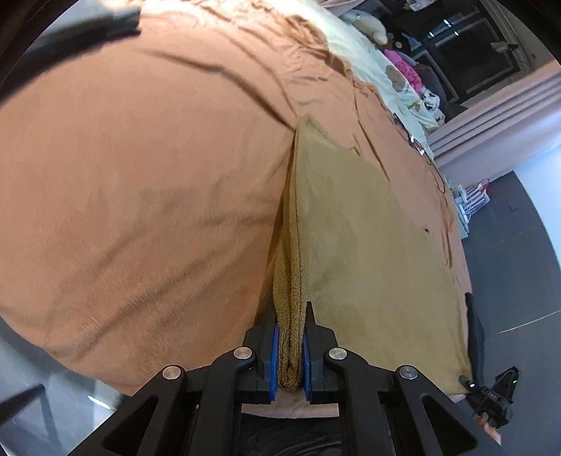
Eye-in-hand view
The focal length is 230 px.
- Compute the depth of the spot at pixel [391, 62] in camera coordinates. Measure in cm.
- 125.0cm
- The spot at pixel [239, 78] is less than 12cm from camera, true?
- No
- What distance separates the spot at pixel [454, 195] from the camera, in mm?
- 1389mm
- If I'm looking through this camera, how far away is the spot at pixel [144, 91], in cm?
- 16.8cm
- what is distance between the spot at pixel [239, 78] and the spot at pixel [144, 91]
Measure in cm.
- 13.1cm
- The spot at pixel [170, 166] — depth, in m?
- 0.158m
